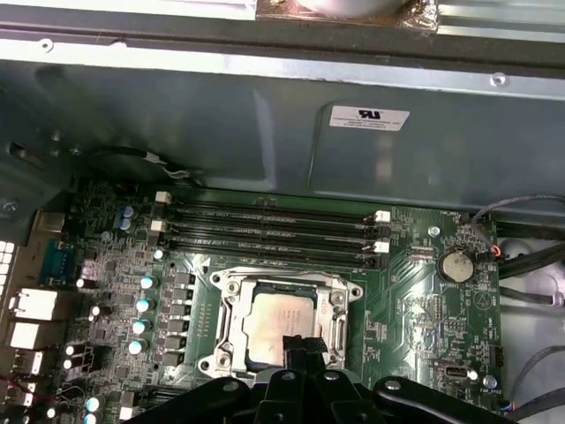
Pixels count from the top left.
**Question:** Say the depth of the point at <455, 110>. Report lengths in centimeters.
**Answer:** 13.0 centimeters

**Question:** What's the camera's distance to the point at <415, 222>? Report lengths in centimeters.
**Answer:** 24.4 centimeters

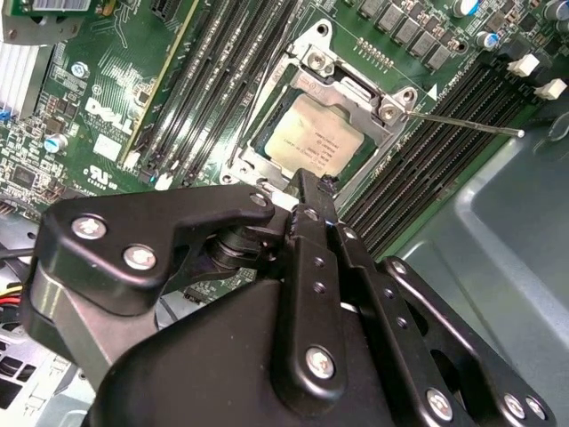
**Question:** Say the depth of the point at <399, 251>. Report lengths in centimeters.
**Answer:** 22.8 centimeters

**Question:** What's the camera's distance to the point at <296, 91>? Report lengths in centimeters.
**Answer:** 17.9 centimeters

